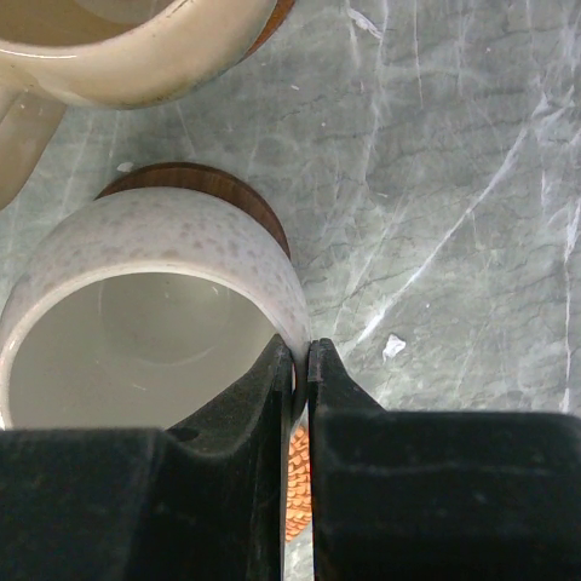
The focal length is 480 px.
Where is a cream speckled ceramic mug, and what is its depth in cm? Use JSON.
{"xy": [154, 295], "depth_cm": 19.6}
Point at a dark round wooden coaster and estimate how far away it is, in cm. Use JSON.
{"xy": [208, 180], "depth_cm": 19.2}
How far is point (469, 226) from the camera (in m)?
0.223
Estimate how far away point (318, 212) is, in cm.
21.0
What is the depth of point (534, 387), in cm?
26.4
